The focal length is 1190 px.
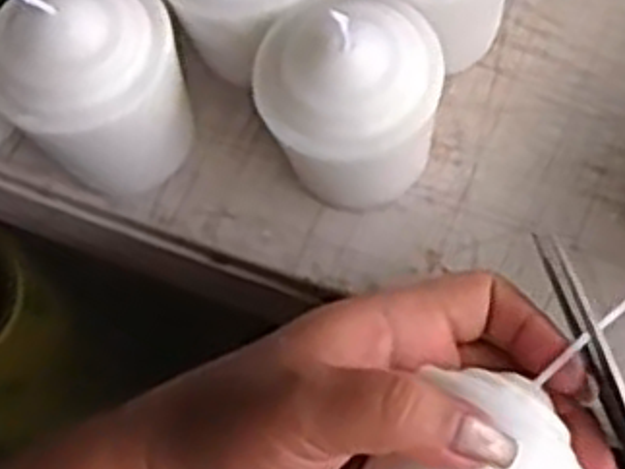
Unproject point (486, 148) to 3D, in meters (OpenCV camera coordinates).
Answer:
(0.060, -0.030, 0.407)

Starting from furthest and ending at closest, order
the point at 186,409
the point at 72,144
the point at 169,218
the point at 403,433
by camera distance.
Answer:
the point at 169,218
the point at 72,144
the point at 186,409
the point at 403,433

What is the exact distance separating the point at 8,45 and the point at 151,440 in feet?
0.406

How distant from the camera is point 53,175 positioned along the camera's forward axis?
42.5 cm

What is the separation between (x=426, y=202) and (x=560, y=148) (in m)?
0.051

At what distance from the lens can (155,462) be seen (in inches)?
13.43

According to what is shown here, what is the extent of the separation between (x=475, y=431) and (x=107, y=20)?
0.161 metres

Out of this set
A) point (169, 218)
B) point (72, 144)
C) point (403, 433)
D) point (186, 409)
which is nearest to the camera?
point (403, 433)

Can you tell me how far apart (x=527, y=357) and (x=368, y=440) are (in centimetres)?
6.7

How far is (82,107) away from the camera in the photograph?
358 millimetres

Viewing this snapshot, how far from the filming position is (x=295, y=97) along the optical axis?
1.155 ft

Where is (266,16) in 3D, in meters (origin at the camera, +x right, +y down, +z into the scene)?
(-0.015, -0.068, 0.373)

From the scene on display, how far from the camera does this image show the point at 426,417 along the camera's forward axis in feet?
0.986

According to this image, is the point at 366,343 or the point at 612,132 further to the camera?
the point at 612,132

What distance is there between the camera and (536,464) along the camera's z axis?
325 mm

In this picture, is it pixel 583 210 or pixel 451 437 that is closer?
pixel 451 437

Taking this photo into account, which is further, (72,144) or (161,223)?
(161,223)

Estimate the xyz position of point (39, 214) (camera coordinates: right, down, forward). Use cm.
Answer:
(-9.8, -0.8, 44.2)

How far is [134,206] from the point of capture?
41.6 centimetres

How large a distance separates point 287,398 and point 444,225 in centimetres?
10.8

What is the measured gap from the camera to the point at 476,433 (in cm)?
30.3

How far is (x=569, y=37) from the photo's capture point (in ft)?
1.379
